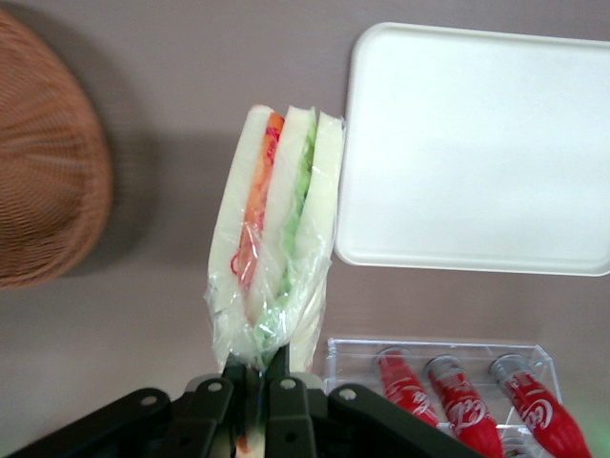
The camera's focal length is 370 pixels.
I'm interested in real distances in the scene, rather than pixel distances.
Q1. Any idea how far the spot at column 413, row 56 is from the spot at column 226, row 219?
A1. Around 12.7 inches, point to point.

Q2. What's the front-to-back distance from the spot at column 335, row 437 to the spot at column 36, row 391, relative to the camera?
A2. That's about 16.7 inches.

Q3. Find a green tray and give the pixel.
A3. There isn't a green tray in this view.

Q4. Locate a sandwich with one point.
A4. column 275, row 230

